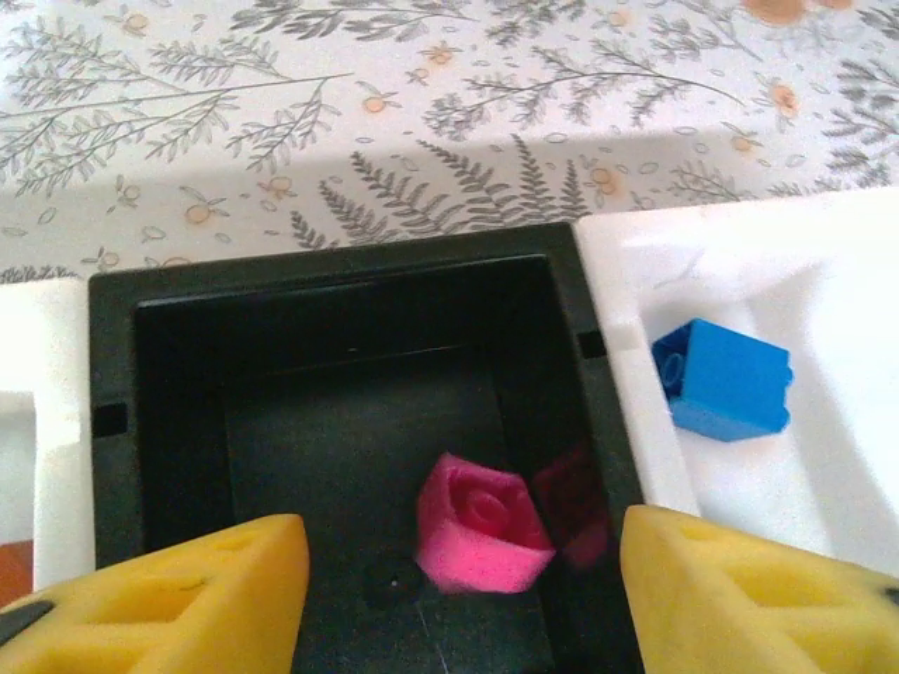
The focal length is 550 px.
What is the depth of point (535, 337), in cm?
15.9
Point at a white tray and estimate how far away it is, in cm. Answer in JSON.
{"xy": [797, 274], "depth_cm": 20.1}
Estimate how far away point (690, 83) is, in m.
0.272
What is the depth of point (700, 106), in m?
0.269
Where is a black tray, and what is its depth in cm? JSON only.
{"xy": [304, 385], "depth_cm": 19.8}
